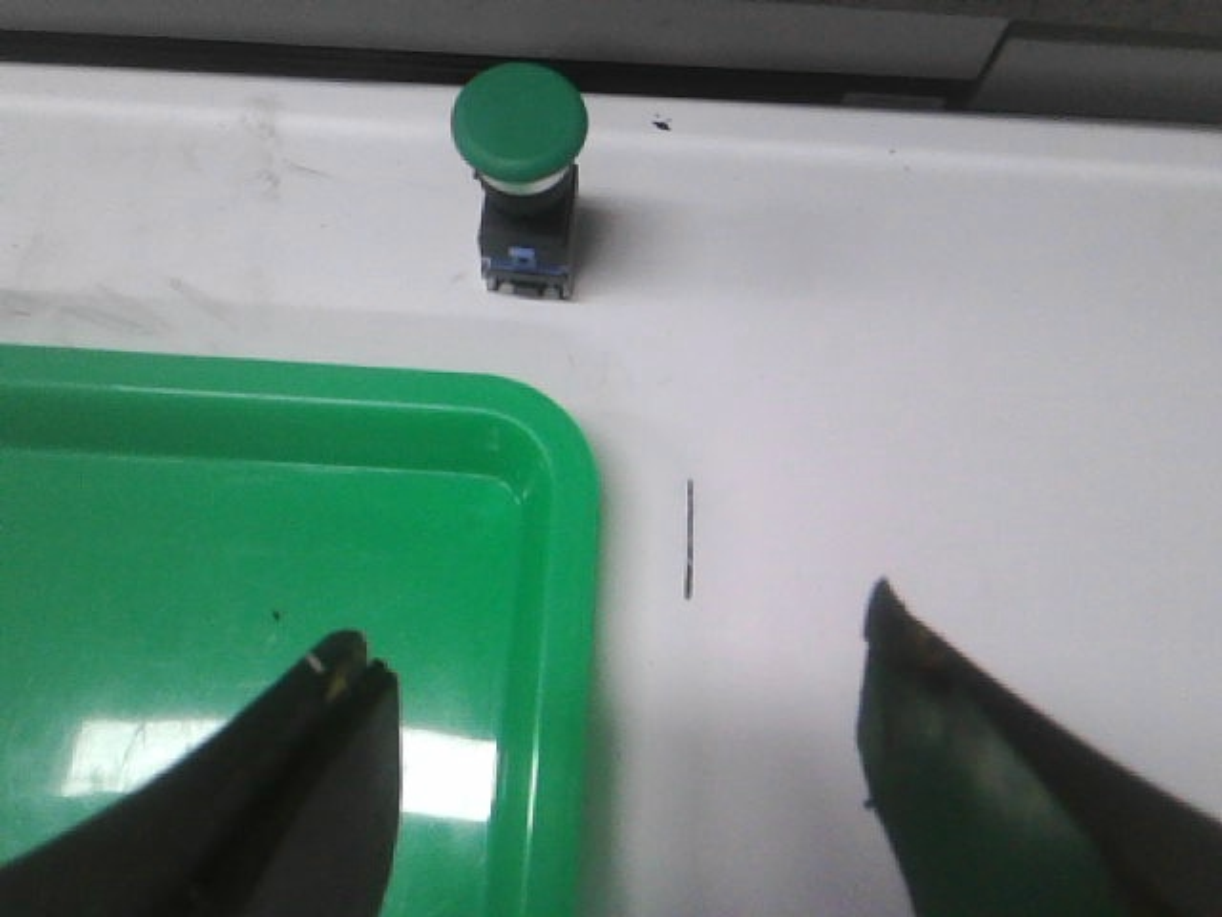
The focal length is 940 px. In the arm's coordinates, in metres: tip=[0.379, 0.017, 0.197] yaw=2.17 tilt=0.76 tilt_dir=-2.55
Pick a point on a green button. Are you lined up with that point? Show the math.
Green button: at (520, 123)
Going straight down, the gripper lands at: (625, 774)
Error right in the picture ≈ -0.026 m
Error up in the picture ≈ 0.168 m
Picture right, in the arm's axes = (cos(yaw), sin(yaw)) = (cos(2.17), sin(2.17)) = (-0.564, 0.826)
Picture up, in the arm's axes = (-sin(yaw), cos(yaw)) = (-0.826, -0.564)
Move = error right × picture right + error up × picture up = -0.026 × (-0.564, 0.826) + 0.168 × (-0.826, -0.564) = (-0.124, -0.116) m
Target = tip + move = (0.379, 0.017) + (-0.124, -0.116) = (0.255, -0.099) m
Distance to move = √((-0.124)² + (-0.116)²) = 0.170 m
Lined up (within 0.02 m)? 0.170 ≥ 0.02, so no
